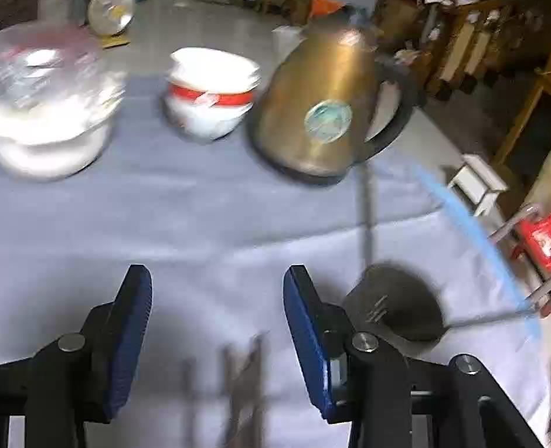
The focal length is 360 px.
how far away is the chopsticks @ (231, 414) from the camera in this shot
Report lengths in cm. About 25.8 cm
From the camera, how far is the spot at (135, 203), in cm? About 37.9 cm
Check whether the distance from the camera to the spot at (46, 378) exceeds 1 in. Yes
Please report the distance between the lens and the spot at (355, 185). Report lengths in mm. About 540 mm
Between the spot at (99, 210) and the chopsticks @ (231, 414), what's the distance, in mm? About 249 mm
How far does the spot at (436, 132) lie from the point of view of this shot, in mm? About 2581 mm
